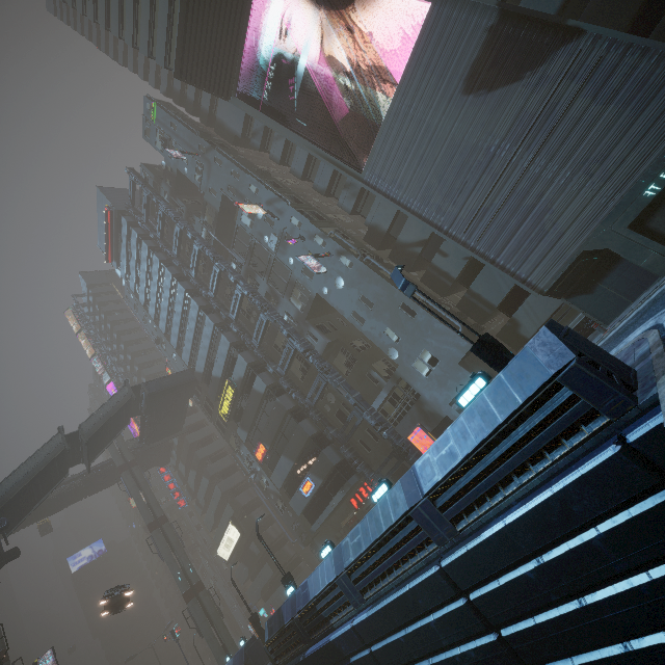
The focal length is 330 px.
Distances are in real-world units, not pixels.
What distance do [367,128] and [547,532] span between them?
144 ft

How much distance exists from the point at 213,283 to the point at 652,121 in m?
32.8

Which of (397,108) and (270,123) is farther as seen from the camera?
(270,123)

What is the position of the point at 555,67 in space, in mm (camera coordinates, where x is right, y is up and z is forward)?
(9159, 10910, 13664)

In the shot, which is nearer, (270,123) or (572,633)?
(572,633)

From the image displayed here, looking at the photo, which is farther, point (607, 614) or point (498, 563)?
point (498, 563)

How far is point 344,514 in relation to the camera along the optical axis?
103 ft

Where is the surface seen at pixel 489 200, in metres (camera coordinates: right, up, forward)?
(7.70, 6.48, 16.27)

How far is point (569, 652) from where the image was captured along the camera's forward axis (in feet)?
23.9

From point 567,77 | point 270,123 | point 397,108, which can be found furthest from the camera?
point 270,123

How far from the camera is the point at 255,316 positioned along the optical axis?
33438 mm

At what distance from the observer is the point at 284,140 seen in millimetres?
27969

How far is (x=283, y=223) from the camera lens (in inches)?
1105

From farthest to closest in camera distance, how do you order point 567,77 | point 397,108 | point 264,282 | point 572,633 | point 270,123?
point 264,282 > point 270,123 > point 397,108 > point 567,77 > point 572,633

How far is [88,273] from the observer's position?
227ft

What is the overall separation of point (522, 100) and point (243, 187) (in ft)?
75.4

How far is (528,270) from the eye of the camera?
15875 mm

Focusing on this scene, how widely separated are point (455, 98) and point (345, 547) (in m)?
20.9

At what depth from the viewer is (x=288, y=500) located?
3481 cm

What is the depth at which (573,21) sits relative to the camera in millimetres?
12922

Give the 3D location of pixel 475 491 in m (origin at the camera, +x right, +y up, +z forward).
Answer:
(3.61, -4.03, 8.41)

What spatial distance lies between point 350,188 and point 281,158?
27.0 feet

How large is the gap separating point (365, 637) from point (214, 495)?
4195 cm
